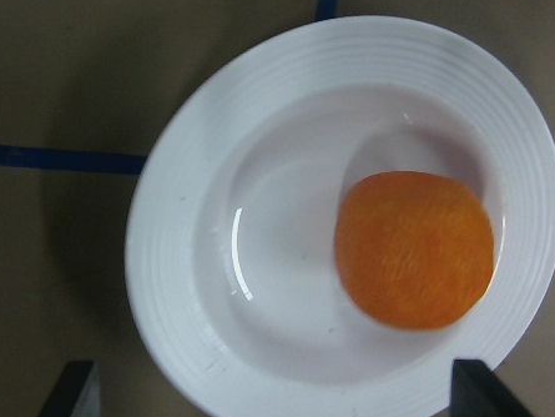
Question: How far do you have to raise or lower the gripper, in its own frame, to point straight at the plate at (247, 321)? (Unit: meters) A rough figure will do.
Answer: 0.04 m down.

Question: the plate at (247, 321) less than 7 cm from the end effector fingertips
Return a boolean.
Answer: False

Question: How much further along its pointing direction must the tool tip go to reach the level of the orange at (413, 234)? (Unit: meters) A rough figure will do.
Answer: Approximately 0.09 m.

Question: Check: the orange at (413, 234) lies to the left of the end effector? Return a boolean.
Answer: False

